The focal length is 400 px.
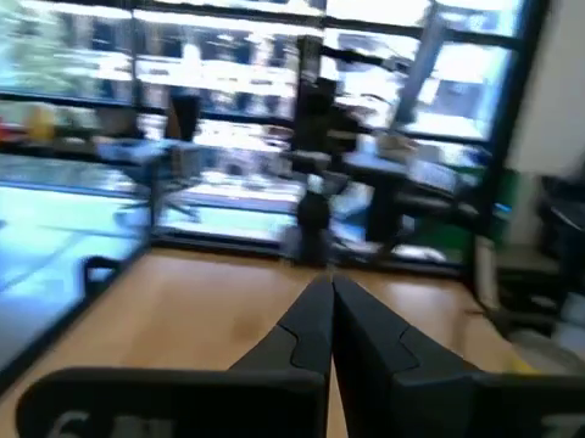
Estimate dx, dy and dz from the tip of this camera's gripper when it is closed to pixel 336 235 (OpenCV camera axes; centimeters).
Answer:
(9.9, 2.0, 85.8)

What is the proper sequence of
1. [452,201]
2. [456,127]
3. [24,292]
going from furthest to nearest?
[456,127] → [24,292] → [452,201]

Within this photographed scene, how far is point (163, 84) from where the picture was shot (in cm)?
341.0

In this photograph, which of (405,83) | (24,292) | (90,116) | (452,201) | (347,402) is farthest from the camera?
(90,116)

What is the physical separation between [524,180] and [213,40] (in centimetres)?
278.1

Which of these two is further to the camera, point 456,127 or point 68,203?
point 68,203

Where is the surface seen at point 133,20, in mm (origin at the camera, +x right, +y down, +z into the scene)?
(-1328, -1664, 3279)

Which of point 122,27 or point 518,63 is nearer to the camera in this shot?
point 518,63

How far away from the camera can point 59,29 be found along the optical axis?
10.475 ft

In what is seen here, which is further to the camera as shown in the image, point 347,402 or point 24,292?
point 24,292

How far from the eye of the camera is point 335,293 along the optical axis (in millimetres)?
93

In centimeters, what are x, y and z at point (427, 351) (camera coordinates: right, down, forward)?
(2.2, 2.2, 6.5)

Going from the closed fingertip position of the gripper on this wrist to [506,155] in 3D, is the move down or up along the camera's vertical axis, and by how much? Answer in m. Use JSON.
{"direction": "up", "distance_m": 0.155}

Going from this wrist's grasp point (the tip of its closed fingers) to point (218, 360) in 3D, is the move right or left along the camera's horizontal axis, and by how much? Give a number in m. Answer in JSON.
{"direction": "left", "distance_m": 0.117}

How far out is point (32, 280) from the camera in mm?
2262

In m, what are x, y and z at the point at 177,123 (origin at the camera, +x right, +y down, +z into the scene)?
(-0.960, -0.797, 3.287)

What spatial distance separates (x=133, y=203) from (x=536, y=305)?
11.367 ft

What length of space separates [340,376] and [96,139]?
2458 millimetres

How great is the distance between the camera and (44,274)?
2.34 m

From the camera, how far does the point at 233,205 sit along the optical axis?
11.057 ft

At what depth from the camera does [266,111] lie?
337.3cm

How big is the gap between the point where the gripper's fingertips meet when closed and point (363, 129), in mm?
640

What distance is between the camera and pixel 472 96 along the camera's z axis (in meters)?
2.97

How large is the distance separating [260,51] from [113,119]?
4.367 feet

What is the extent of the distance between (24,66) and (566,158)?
429.1cm

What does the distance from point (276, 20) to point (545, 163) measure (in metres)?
2.36

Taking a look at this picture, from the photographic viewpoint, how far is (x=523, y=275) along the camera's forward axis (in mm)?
908
